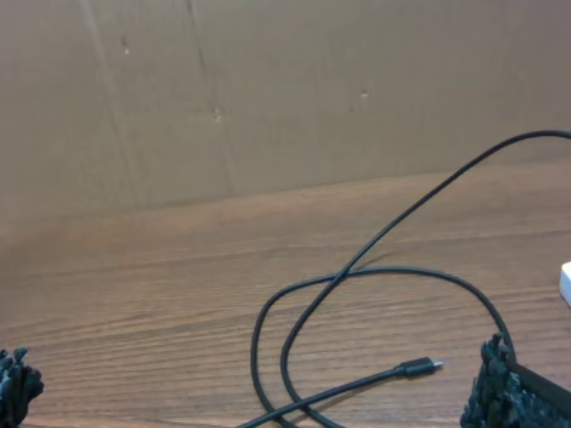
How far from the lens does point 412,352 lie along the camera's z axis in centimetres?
34.2

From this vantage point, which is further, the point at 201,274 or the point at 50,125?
the point at 50,125

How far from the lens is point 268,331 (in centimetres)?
39.1

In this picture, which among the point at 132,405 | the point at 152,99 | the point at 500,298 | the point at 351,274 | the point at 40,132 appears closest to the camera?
the point at 132,405

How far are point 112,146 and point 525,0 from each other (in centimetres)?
54.5

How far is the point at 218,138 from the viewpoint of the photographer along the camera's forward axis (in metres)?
0.63

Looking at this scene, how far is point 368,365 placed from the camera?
33.9cm

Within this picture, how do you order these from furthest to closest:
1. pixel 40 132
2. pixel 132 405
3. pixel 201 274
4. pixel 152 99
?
pixel 40 132, pixel 152 99, pixel 201 274, pixel 132 405

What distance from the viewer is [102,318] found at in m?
0.45

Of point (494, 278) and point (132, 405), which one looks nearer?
point (132, 405)

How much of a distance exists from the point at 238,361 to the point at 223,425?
0.197 ft

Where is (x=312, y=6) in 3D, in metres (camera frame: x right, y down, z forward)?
(0.031, -0.244, 0.544)

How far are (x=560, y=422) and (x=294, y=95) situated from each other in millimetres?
550

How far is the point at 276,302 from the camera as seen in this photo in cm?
42.2

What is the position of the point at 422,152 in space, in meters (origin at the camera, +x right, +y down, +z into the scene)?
(0.174, -0.079, 0.604)

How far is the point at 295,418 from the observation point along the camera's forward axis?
30.8 cm

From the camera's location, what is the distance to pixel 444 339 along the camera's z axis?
349mm

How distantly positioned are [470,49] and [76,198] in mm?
580

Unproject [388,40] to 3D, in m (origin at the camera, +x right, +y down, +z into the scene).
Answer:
(0.120, -0.204, 0.551)

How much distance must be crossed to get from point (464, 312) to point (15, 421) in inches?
13.55

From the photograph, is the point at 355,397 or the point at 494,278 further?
the point at 494,278

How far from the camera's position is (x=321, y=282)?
0.44 m

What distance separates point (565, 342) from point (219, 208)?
425mm
